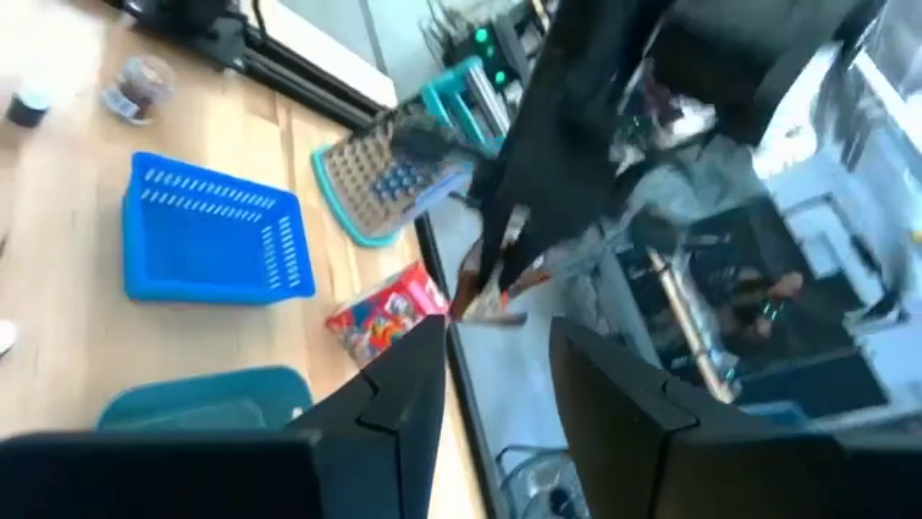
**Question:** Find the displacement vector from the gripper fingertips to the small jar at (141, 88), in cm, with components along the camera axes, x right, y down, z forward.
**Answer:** [-28.3, -16.3, 29.1]

